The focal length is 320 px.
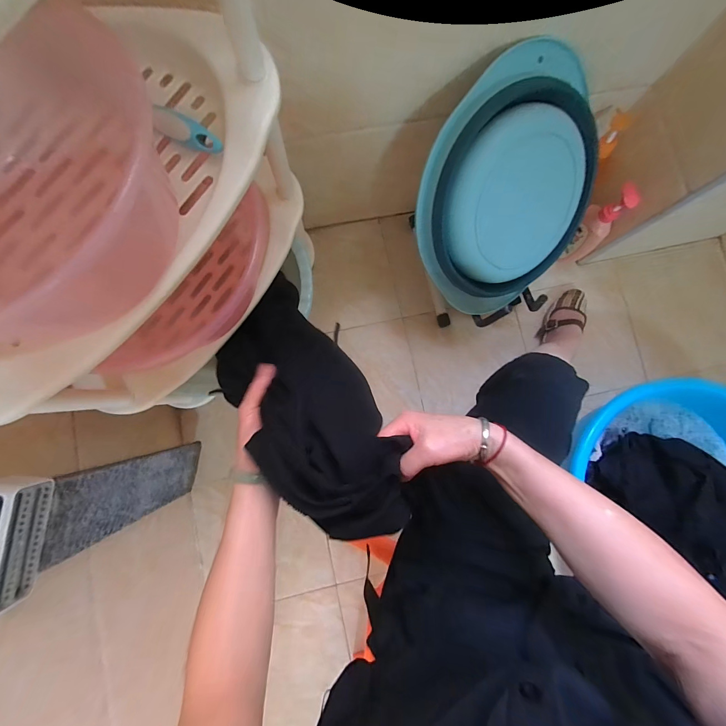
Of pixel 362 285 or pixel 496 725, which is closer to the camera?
pixel 496 725

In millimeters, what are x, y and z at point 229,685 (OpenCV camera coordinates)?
(-119, 289, 283)

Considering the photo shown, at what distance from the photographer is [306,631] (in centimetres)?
73.0

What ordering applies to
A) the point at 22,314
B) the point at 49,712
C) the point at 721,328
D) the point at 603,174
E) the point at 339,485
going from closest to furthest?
the point at 22,314 → the point at 339,485 → the point at 49,712 → the point at 603,174 → the point at 721,328

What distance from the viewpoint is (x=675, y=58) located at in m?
0.53

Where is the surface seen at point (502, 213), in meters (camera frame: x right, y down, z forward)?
(0.237, -0.255, 0.539)

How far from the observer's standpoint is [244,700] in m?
0.28

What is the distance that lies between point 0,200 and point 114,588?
553mm

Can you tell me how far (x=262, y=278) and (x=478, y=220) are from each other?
0.37 metres

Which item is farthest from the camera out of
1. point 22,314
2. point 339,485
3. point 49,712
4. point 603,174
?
point 603,174

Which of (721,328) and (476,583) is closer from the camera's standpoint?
(476,583)

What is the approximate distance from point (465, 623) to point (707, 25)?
3.086 ft

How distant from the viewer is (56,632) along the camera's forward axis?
1.290 ft

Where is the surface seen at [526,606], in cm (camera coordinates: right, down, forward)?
(18.9, 28.1, 36.6)

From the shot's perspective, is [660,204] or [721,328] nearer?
[660,204]

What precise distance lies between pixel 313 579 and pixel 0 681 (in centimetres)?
53.9

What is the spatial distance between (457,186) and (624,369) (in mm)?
711

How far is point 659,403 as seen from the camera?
746 mm

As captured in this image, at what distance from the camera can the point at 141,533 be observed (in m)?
0.59

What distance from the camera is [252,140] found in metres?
0.33

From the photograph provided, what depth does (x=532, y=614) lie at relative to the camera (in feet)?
1.18

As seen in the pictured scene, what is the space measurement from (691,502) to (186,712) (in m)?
0.82

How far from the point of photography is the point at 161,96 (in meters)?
0.35
